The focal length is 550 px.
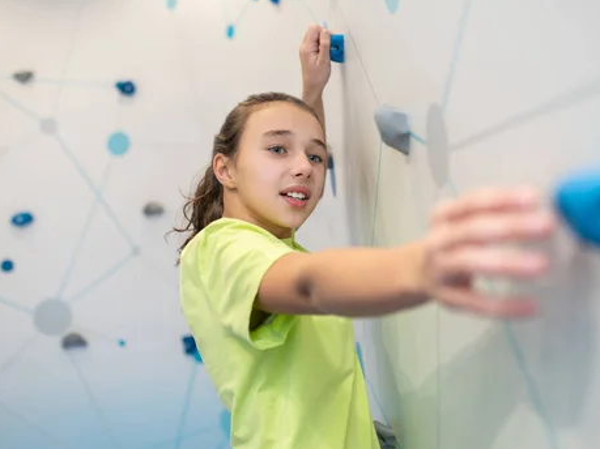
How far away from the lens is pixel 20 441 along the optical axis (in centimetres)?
139

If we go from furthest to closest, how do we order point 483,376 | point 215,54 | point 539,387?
point 215,54 > point 483,376 > point 539,387

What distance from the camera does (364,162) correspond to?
91 cm

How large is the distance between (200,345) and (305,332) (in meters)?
0.16

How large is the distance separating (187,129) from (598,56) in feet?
3.70

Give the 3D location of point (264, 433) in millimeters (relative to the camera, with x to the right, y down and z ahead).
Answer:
(-44, 264, 693)

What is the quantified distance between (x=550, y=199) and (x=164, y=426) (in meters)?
1.32

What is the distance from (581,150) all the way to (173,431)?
1320 mm

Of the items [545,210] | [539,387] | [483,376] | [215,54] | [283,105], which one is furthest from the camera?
[215,54]

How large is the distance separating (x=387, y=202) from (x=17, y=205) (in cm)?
98

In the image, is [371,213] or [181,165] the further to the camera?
[181,165]

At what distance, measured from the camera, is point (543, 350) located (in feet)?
1.26

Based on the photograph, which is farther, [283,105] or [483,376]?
[283,105]

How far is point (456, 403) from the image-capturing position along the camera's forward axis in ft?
1.83

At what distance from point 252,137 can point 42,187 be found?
781 mm

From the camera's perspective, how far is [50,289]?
135 centimetres

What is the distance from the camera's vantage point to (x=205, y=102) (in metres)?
1.31

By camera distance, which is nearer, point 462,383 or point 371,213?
point 462,383

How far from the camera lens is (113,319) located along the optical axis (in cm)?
136

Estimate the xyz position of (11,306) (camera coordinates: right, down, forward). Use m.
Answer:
(-0.70, 0.20, 1.35)

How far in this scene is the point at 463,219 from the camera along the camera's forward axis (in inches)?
10.7

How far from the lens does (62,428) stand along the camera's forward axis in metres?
1.39

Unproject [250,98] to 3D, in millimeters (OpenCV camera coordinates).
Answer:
(-79, -200, 873)
